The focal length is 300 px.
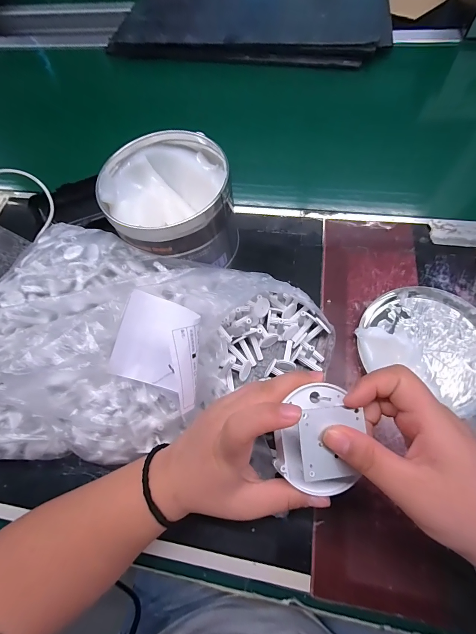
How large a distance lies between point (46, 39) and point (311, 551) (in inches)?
42.43

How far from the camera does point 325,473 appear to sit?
183mm

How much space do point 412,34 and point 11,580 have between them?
86.4 cm

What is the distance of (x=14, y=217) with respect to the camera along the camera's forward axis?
43.9 cm

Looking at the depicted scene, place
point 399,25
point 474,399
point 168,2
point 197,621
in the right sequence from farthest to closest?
point 168,2, point 399,25, point 197,621, point 474,399

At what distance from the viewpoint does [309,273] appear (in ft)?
1.128

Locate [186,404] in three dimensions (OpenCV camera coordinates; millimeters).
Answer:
(-41, 70, 240)

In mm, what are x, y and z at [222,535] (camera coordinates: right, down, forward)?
(-13, 180, 247)

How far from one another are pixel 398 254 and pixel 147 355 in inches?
11.64

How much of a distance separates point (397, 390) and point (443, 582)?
0.173 meters

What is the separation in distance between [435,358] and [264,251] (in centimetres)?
21.2

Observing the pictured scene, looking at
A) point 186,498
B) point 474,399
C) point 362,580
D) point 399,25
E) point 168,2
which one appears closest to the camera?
point 186,498

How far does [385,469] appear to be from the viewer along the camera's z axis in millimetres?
164

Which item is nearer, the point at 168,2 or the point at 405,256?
the point at 405,256

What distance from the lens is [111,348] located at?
0.807ft

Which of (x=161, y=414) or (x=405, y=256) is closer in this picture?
(x=161, y=414)

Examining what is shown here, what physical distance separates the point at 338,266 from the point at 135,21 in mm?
641

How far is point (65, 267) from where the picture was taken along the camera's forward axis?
295mm

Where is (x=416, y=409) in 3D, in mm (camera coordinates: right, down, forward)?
(101, 52, 170)

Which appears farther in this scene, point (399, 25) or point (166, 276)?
point (399, 25)

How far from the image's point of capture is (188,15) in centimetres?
57.8

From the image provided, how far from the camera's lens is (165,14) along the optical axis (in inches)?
22.76

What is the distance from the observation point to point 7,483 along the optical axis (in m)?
0.283
